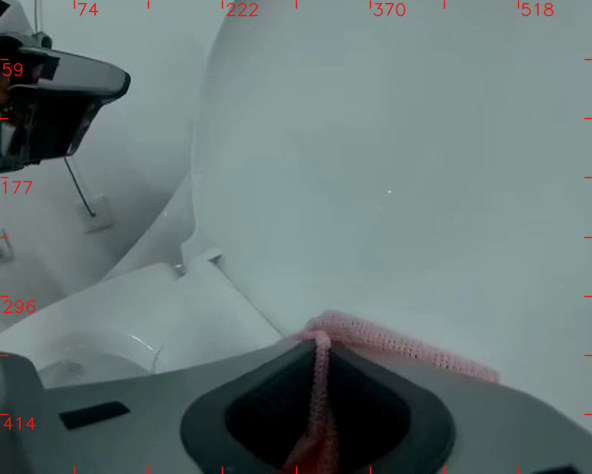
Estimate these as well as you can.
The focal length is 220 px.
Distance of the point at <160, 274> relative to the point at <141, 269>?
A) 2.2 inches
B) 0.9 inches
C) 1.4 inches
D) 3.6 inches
C) 1.4 inches

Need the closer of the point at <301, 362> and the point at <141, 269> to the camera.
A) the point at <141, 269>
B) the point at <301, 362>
B) the point at <301, 362>

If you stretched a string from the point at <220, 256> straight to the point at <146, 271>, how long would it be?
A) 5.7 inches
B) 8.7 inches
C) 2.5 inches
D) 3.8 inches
D) 3.8 inches

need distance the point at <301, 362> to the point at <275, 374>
0.7 inches

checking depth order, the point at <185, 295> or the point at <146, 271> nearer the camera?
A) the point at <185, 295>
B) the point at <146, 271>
A) the point at <185, 295>

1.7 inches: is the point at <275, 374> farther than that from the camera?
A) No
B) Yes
B) Yes

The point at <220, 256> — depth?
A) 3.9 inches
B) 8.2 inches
B) 8.2 inches

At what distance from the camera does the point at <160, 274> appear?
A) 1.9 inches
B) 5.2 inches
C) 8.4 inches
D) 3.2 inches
C) 8.4 inches

